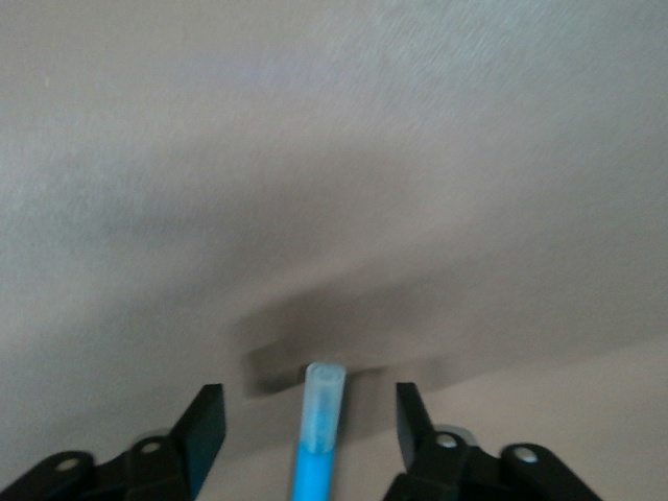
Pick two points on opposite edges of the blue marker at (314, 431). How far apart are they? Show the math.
Real span ≈ 1.4 cm
Edge pixels: (301, 430), (335, 434)
Span in the image = √((335 − 301)² + (434 − 430)²) = 34 px
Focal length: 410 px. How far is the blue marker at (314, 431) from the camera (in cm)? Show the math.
Depth = focal length × real span ÷ span in the image = 410 × 1.4 ÷ 34 = 16.9 cm
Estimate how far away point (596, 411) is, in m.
0.177
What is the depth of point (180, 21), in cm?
12.8
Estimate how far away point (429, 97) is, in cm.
13.7
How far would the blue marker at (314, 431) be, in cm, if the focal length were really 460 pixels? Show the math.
Depth = focal length × real span ÷ span in the image = 460 × 1.4 ÷ 34 = 18.9 cm
